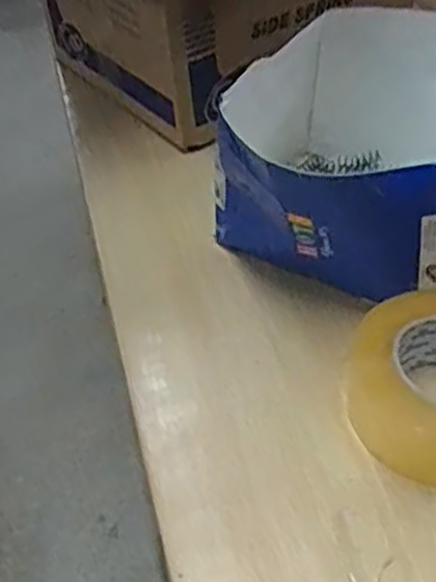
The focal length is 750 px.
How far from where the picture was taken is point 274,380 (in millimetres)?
538

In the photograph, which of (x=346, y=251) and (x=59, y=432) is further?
(x=59, y=432)

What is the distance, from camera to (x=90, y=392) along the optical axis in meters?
1.924

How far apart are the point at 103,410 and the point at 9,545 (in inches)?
16.57

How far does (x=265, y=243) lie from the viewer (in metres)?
0.603

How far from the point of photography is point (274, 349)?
1.841 feet

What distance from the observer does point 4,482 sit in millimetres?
1634

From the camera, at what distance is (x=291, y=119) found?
702 mm

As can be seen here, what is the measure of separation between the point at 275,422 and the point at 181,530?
0.105 m

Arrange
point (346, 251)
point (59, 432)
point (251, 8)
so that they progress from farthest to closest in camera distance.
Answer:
point (59, 432) > point (251, 8) > point (346, 251)

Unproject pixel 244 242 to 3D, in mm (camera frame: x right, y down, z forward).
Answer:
(22, -40, 626)

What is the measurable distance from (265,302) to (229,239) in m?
0.073

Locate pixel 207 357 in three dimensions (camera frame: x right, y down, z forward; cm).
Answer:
(-0.8, 5.0, 56.0)

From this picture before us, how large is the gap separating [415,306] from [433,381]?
0.175ft

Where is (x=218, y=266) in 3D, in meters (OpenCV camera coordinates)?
(0.001, -0.020, 0.627)

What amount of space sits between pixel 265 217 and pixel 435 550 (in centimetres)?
27.7

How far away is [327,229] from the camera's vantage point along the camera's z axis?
52.8 centimetres

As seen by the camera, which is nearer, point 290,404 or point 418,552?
point 418,552

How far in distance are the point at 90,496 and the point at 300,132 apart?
43.37 inches

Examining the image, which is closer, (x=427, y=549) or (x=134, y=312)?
(x=427, y=549)

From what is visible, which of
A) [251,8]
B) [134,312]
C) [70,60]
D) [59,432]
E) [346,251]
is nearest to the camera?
[346,251]

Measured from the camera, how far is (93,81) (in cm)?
90.9

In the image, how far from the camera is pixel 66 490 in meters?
1.612
